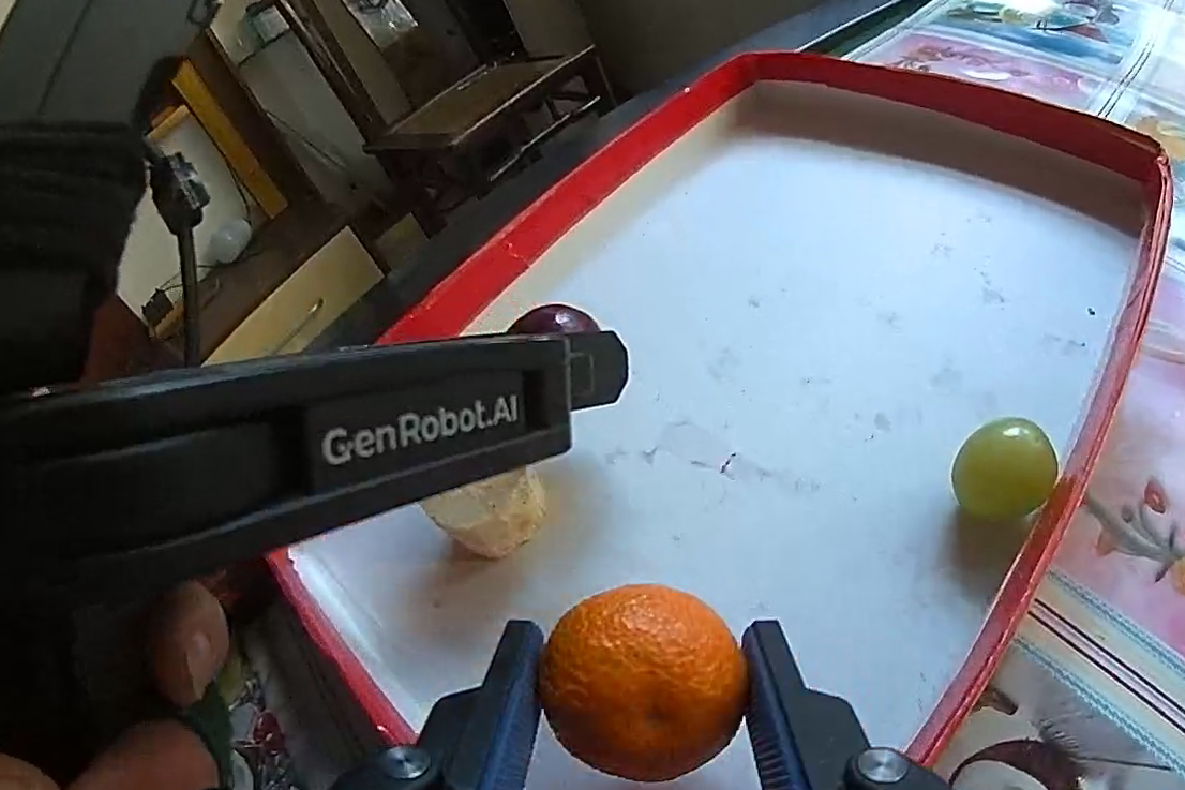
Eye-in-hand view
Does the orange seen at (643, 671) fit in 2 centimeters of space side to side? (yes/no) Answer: No
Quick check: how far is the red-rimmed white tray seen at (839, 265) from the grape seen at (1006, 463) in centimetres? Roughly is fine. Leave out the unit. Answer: 10
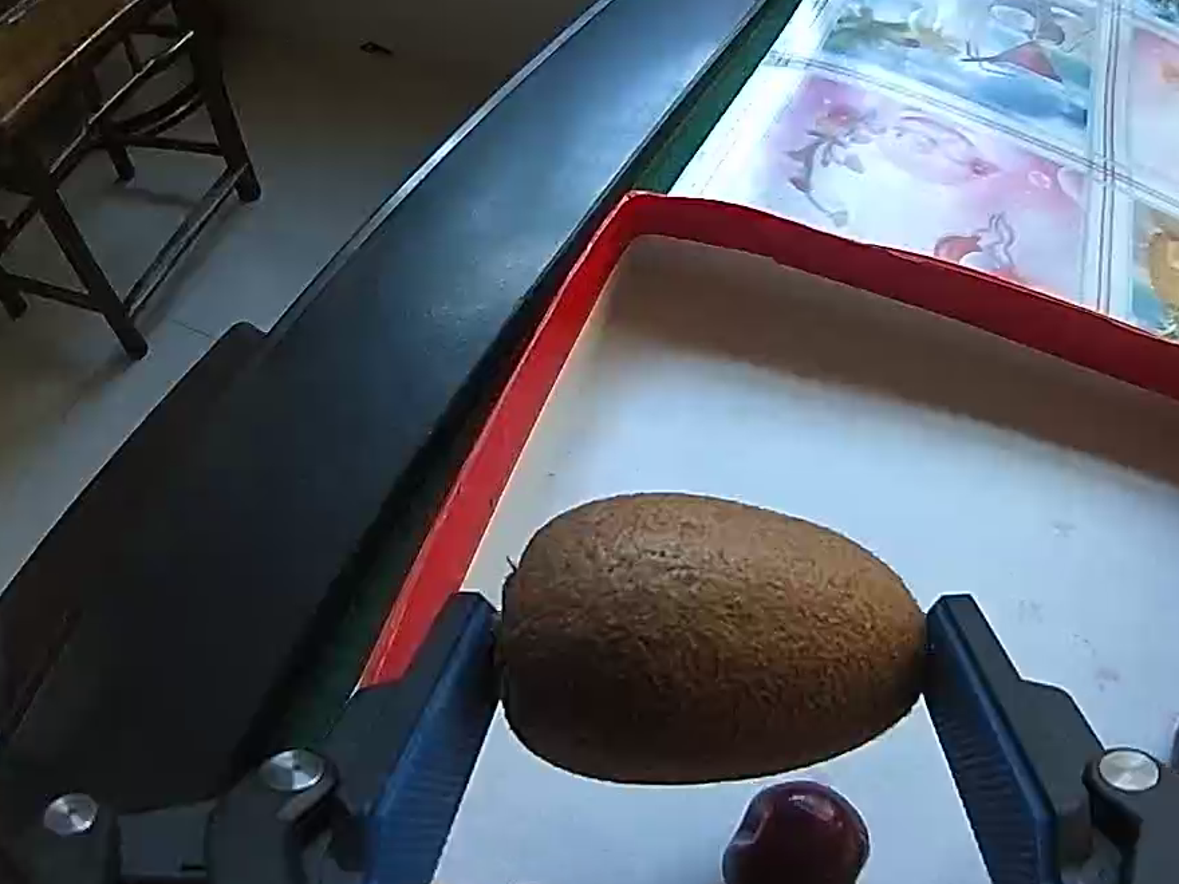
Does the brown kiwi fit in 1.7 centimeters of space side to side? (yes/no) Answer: No
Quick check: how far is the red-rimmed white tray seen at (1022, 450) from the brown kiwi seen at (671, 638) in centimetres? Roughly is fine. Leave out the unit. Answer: 15
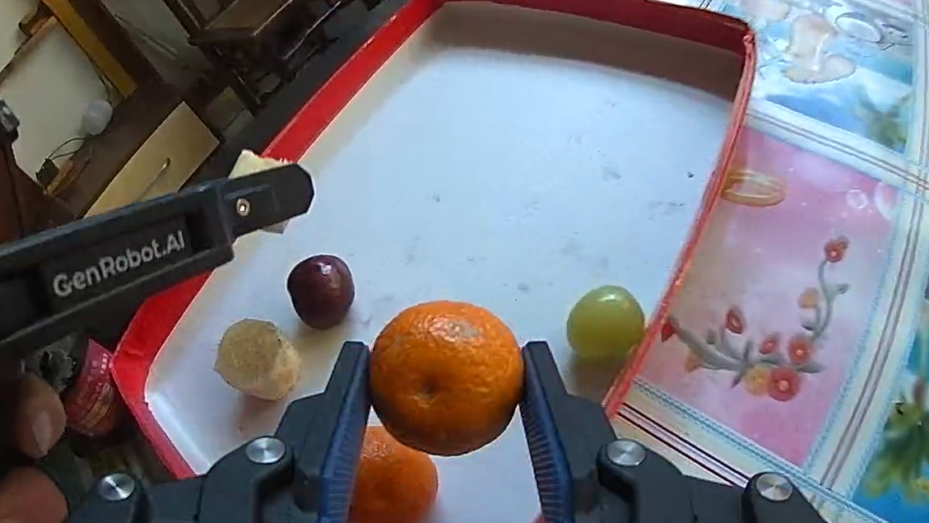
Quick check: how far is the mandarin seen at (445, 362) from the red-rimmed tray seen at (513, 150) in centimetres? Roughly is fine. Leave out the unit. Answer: 14
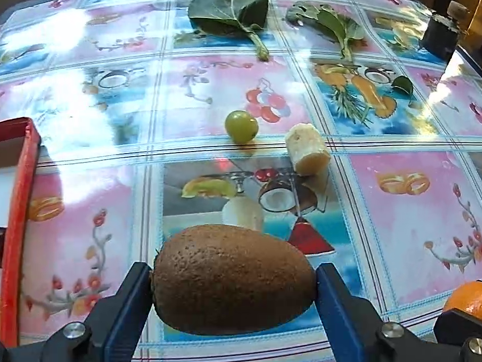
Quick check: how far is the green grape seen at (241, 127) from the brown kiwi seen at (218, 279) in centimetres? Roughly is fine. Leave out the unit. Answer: 15
